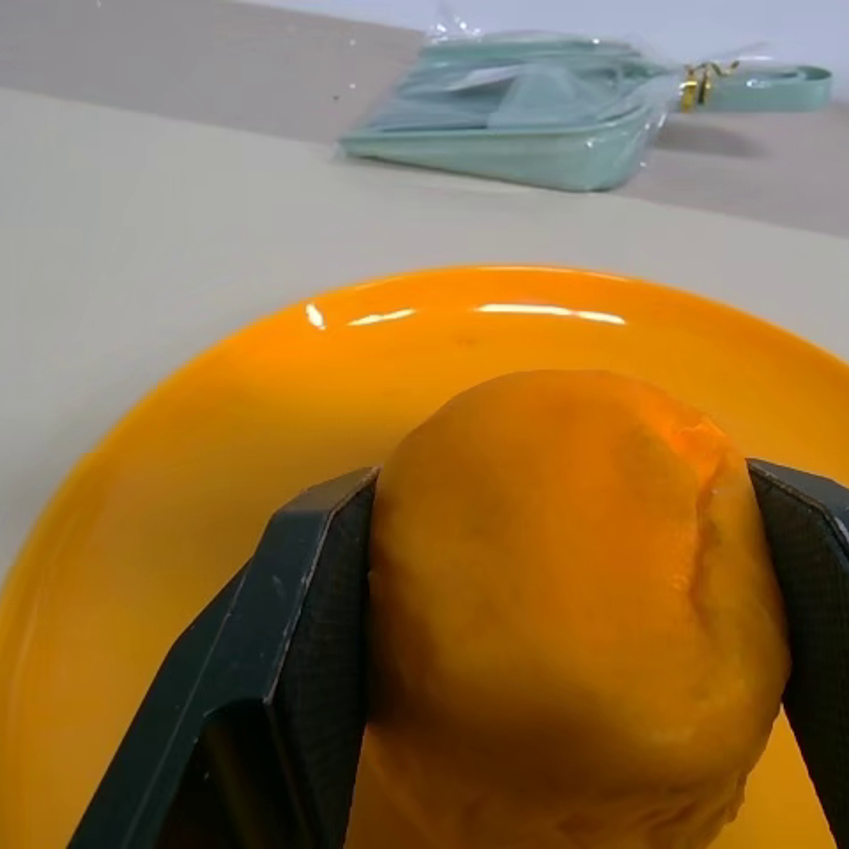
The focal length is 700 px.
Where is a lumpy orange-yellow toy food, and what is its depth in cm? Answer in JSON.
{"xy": [581, 637], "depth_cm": 7.1}
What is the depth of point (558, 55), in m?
0.349
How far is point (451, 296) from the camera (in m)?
0.192
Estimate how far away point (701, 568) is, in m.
0.078
